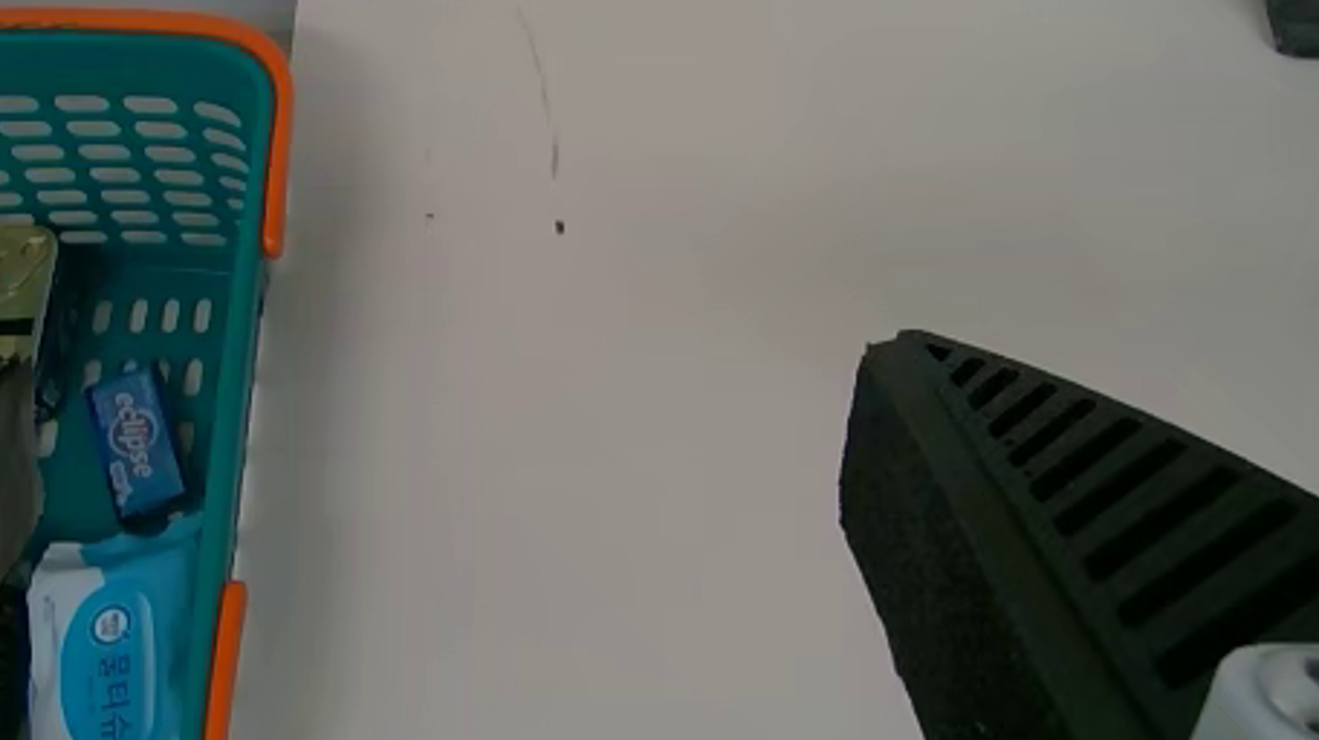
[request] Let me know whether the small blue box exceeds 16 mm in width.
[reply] Yes
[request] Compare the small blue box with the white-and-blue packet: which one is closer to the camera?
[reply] the white-and-blue packet
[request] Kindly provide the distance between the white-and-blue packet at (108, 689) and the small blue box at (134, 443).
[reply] Approximately 126 mm.
